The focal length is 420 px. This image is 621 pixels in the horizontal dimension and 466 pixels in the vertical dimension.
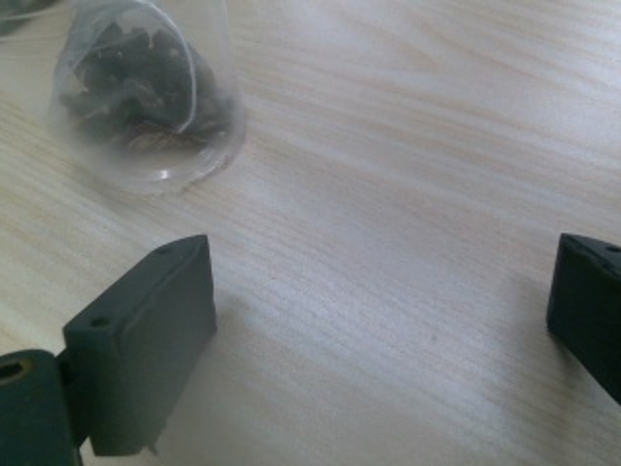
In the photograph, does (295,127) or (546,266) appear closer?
(546,266)

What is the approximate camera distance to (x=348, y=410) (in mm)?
97

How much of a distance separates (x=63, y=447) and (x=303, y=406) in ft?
0.20

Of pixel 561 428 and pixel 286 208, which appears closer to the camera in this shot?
pixel 561 428

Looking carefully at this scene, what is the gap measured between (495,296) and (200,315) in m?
0.07

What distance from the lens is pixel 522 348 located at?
0.331 feet

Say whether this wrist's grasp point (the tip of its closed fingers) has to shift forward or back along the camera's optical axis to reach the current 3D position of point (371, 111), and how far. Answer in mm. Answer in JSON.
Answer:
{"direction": "forward", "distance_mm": 28}

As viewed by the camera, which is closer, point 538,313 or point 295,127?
point 538,313

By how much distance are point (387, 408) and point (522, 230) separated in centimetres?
6.2

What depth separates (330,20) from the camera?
162mm

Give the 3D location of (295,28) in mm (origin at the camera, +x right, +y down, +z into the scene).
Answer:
(-5, -78, 161)

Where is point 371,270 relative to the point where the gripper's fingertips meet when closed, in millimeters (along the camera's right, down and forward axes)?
(-1, 4, 2)

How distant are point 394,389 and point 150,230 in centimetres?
8.0

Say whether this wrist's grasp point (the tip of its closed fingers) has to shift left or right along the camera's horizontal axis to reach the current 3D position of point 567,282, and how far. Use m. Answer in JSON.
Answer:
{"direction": "right", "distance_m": 0.035}

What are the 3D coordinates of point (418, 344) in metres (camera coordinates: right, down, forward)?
(0.027, 0.028, 0.103)

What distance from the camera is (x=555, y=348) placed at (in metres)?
0.10

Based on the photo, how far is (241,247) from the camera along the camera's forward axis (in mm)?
119

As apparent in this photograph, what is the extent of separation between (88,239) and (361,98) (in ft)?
0.31

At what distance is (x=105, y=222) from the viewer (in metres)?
0.13

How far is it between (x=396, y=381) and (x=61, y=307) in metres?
0.09

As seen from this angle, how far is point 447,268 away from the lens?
112mm

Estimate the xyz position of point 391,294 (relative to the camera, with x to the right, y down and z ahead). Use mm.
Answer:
(21, 16, 110)

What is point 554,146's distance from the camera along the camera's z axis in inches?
5.02

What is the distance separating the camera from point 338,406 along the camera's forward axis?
0.321 ft

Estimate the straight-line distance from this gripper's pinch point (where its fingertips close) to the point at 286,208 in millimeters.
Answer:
31
